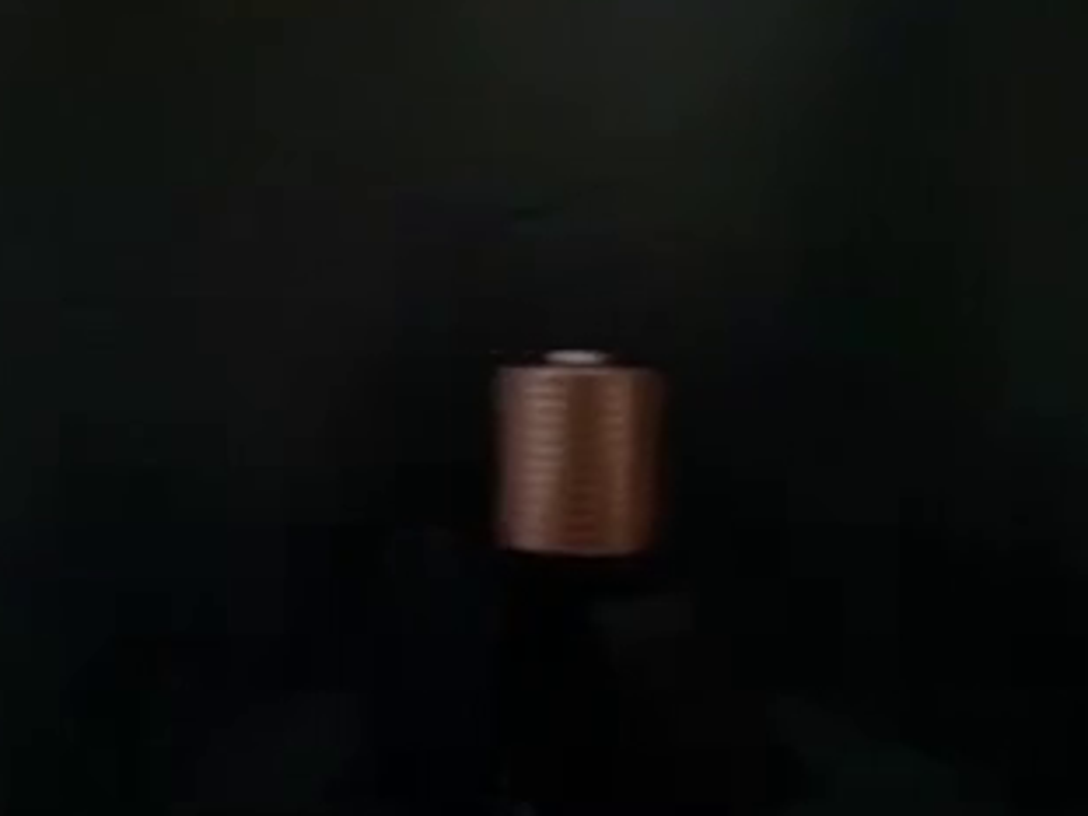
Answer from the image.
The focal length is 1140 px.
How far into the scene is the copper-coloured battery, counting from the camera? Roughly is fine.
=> Somewhere near 10 centimeters.
